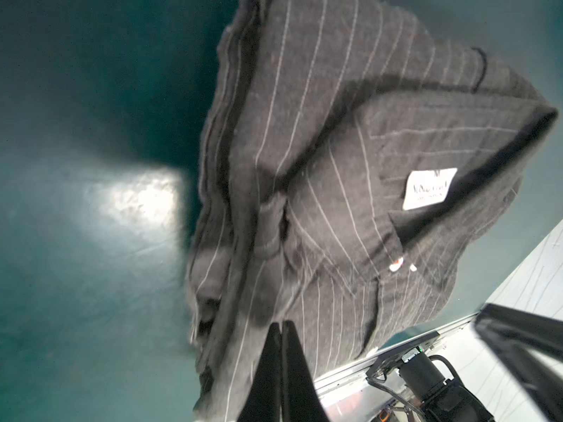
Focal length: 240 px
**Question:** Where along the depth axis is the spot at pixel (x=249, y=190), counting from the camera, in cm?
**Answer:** The spot at pixel (x=249, y=190) sits about 9.5cm away.

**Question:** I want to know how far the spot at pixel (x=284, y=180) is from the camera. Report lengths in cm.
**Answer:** It's about 9.8cm away.

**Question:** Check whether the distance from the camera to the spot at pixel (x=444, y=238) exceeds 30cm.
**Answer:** No

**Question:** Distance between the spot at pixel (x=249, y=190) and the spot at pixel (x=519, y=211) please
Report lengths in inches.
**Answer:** The distance is about 16.0in.

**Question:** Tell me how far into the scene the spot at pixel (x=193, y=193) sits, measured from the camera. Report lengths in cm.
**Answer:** 10.8cm or so.

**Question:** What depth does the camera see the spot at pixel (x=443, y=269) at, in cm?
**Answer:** 18.4cm.

